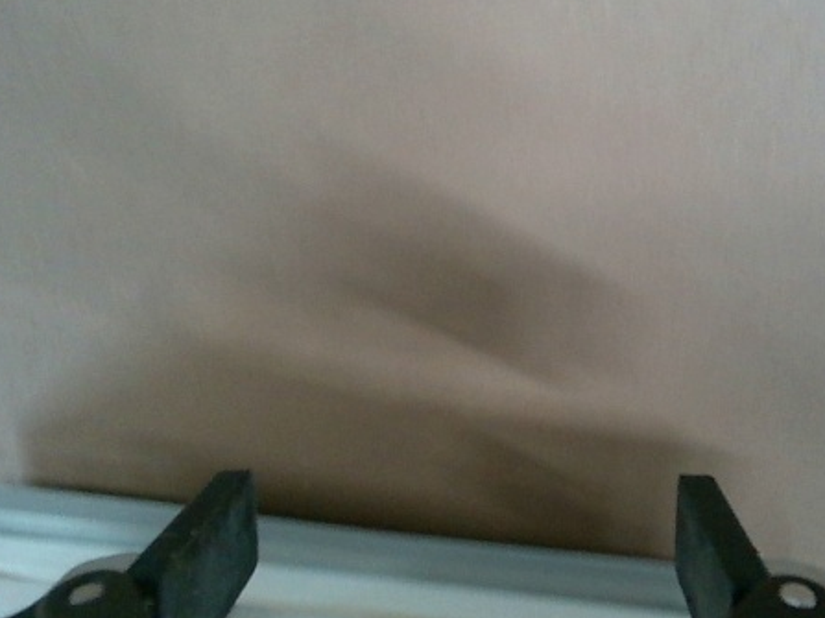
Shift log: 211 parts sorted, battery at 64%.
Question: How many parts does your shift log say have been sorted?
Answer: The log says 211 parts have been sorted.

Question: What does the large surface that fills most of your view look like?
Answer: It is a brownish-beige surface with soft, blurry shadows on it.

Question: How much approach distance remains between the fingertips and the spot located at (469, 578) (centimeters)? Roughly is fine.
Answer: 5

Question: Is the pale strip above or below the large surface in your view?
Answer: Below

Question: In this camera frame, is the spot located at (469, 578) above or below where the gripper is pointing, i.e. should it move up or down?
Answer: down

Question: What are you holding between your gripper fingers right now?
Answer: Nothing

